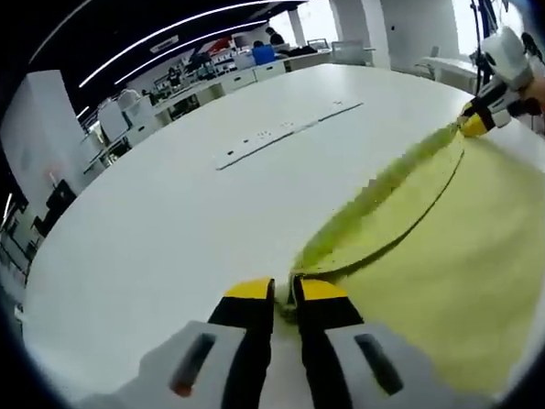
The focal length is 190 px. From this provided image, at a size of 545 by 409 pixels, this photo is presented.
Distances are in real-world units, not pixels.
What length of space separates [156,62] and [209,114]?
610.0 cm

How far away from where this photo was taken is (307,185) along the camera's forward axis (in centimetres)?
18.8

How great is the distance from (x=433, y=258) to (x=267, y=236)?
0.429 ft

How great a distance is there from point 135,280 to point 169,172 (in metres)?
0.208

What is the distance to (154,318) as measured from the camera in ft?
0.408

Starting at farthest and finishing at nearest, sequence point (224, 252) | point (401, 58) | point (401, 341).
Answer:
point (401, 58) > point (224, 252) > point (401, 341)

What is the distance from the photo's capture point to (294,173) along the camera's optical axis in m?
0.208

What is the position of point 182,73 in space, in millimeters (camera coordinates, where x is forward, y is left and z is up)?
(4068, 2575, 3593)

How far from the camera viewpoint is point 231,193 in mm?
214

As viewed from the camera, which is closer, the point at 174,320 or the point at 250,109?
the point at 174,320

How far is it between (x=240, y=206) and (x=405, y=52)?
5.039 metres

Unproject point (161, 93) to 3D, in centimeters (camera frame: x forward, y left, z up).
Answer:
(373.6, 288.1, 278.4)

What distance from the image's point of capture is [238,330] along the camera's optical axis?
0.063 m

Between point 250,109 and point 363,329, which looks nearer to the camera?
point 363,329

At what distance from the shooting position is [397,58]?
2.778m

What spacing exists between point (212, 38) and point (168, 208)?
6582 millimetres

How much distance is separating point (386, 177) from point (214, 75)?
5377 mm

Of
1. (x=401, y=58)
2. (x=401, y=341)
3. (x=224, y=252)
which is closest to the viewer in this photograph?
(x=401, y=341)

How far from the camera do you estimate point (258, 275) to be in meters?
0.135

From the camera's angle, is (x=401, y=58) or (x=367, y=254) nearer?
(x=367, y=254)

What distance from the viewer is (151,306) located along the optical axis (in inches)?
5.25

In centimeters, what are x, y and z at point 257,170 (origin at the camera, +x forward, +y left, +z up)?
(23.2, 1.8, 4.1)

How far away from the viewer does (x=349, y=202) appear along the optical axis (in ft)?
0.476
